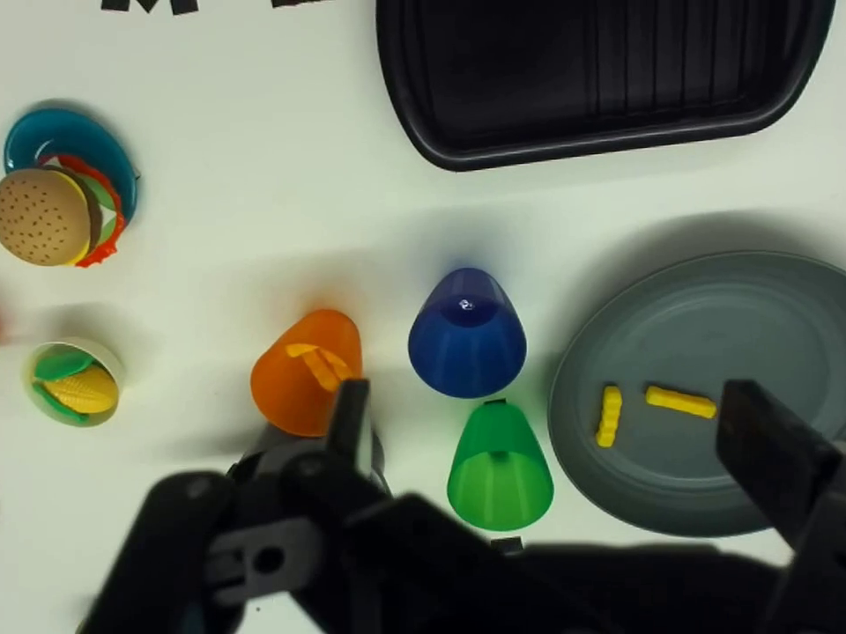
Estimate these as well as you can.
Where the orange cup located at (292, 388) is the reference, is the blue cup located at (466, 338) right or left of it in the photo?
Options: right | left
right
Quick one: in the image, is the plate located at (810, 327) right of the orange cup located at (292, 388) or left of it?
Options: left | right
right
Does the blue cup located at (466, 338) span less than 0.1m in width?
Options: No | Yes
Yes
